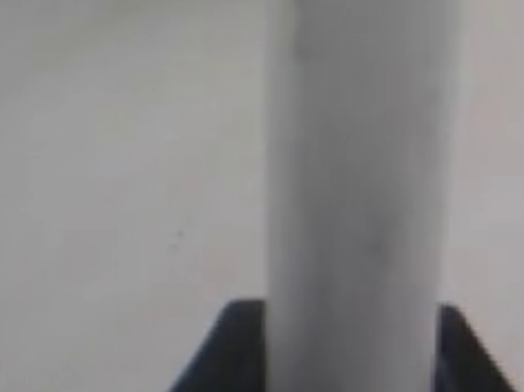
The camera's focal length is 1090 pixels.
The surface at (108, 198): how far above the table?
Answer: Its height is 0.0 inches.
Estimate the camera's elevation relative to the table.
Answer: It's 13.2 inches up.
